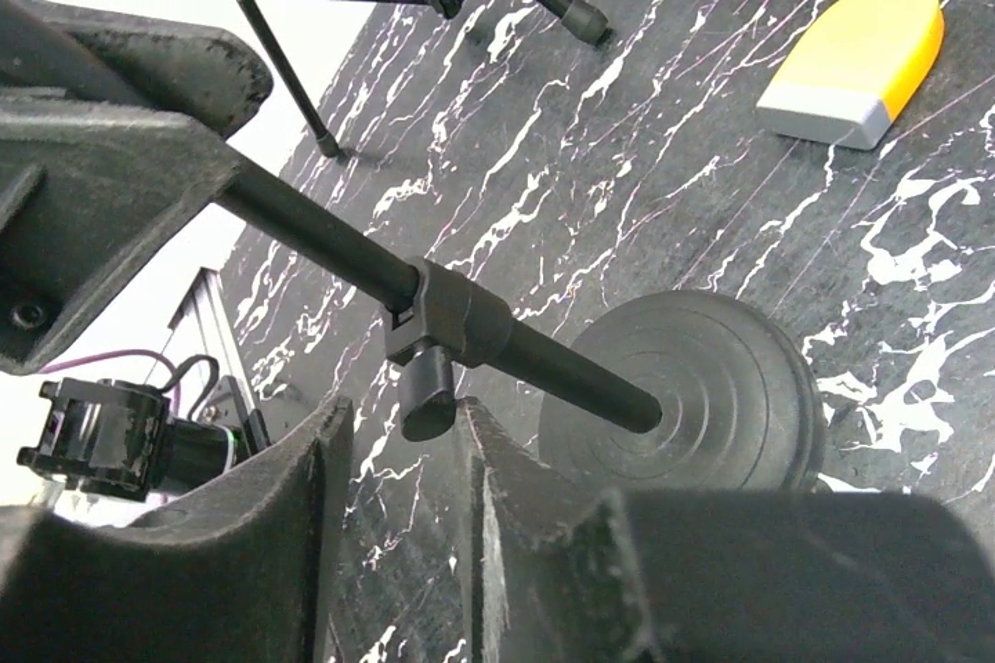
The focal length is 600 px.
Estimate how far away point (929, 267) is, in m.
0.196
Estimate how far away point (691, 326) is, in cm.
24.7
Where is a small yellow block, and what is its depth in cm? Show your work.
Location: (842, 86)
Edge pixels: (806, 32), (907, 102)
Apparent size = sqrt((907 - 806)^2 + (102 - 32)^2) = 123 px
Physical size ≈ 4.6 cm
Distance from the camera = focal length * physical size / apparent size = 600 * 4.6 / 123 = 22.4 cm
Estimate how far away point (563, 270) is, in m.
0.313
